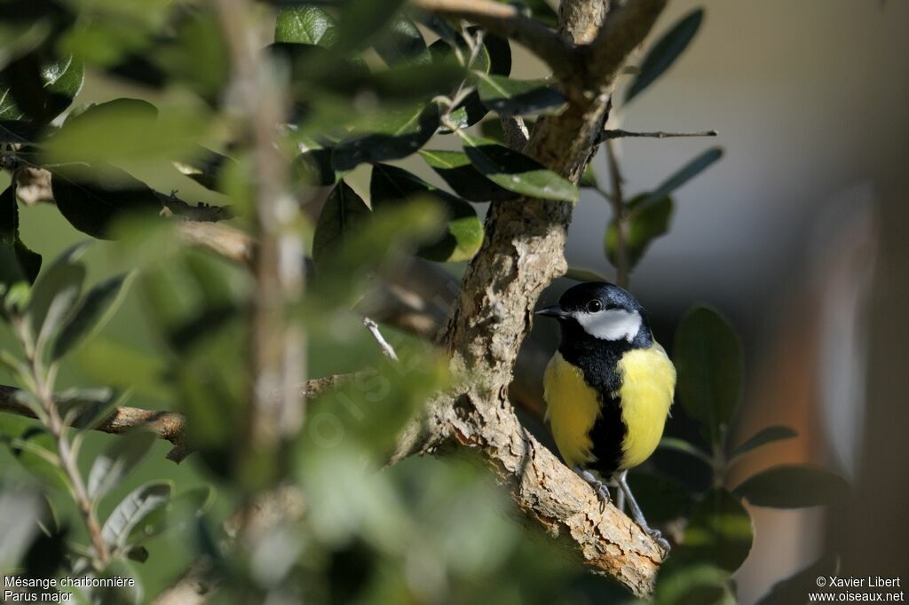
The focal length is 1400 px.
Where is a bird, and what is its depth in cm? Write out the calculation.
Location: (607, 388)
Edges: (595, 281), (661, 546)
Size in pixels = √((661 - 595)² + (546 - 281)²) = 273 px
Actual size ≈ 10.4 cm
Depth = focal length · actual size / size in pixels = 1400 · 10.4 / 273 = 53.3 cm
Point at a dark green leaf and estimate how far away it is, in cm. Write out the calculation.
Location: (709, 369)
Edges: (702, 307), (716, 447)
Size in pixels = √((716 - 702)² + (447 - 307)²) = 141 px
Actual size ≈ 4.4 cm
Depth = focal length · actual size / size in pixels = 1400 · 4.4 / 141 = 43.7 cm
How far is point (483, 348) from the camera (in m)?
0.37
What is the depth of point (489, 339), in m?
0.37
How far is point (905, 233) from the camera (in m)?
0.41
